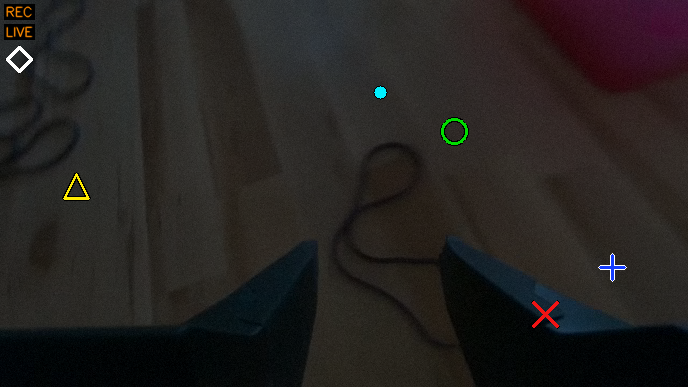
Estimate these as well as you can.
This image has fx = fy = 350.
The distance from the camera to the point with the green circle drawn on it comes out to 21.6 centimetres.
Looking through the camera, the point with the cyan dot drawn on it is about 23.7 centimetres away.
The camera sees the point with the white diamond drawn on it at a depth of 30.0 centimetres.
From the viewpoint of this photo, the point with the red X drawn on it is 6.2 centimetres away.
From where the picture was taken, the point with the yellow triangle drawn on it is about 23.0 centimetres away.
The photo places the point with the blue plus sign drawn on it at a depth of 16.9 centimetres.
